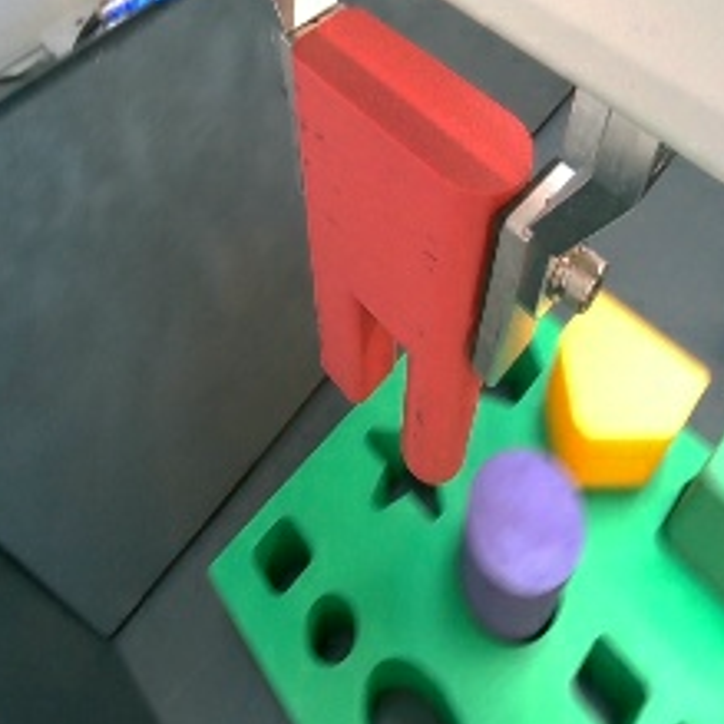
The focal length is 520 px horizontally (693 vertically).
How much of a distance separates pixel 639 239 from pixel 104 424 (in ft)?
1.36

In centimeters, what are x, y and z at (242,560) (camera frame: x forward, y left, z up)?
(27.3, 6.2, -7.8)

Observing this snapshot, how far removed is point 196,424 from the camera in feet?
1.08

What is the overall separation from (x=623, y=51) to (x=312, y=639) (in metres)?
0.25

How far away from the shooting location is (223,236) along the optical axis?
33.8 centimetres

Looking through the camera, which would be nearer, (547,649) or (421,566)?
(547,649)

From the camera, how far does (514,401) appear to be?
0.36m

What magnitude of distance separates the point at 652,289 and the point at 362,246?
34.3cm

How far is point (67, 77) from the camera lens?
0.962ft

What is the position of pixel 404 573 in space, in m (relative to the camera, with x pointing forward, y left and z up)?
(0.263, -0.022, -0.081)

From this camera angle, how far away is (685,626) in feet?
0.79

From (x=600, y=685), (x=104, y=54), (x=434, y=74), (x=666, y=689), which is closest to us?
(x=434, y=74)

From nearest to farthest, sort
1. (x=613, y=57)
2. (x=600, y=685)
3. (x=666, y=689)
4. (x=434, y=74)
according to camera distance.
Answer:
(x=613, y=57) → (x=434, y=74) → (x=666, y=689) → (x=600, y=685)

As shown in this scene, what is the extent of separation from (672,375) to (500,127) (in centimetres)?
18.2

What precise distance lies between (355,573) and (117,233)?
0.20m

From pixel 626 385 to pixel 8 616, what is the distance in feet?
1.01

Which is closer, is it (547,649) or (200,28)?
(547,649)

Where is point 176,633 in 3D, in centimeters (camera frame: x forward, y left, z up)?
(30.7, 10.9, -12.0)

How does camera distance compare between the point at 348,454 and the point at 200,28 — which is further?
the point at 200,28

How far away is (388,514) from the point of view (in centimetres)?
27.8

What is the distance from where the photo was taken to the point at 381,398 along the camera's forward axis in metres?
0.31

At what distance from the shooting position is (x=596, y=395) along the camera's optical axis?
0.798 ft

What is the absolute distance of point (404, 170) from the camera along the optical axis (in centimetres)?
11.5
